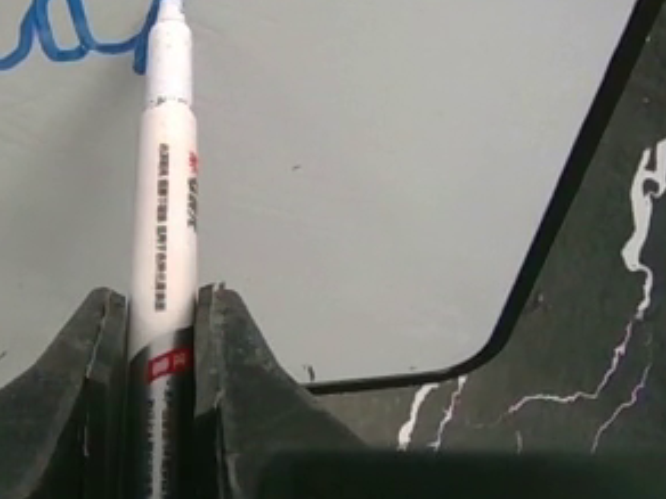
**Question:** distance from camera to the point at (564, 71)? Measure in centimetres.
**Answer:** 21.8

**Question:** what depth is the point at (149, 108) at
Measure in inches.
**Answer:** 6.3

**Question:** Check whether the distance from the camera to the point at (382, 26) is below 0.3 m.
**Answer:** yes

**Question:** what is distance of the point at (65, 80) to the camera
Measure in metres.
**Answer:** 0.190

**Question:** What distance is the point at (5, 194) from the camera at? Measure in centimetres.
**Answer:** 20.9

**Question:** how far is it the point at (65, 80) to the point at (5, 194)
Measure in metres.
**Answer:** 0.034

